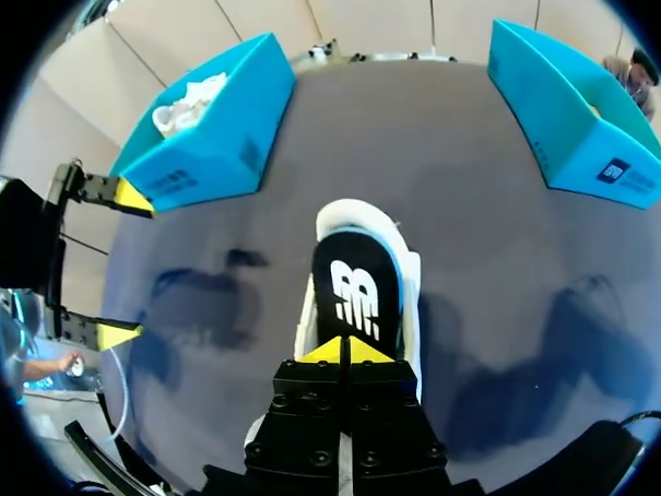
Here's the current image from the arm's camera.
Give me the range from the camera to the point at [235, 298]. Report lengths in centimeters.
I'd estimate 27.0 centimeters.
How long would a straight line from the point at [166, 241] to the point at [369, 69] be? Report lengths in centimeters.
That's roughly 51.5 centimeters.
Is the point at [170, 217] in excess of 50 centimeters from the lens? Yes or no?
no
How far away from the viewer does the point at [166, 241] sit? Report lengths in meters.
It's roughly 0.351 meters from the lens.
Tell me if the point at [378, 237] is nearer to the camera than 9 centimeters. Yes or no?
no
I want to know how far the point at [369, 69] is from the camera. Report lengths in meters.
I'd estimate 0.356 meters.
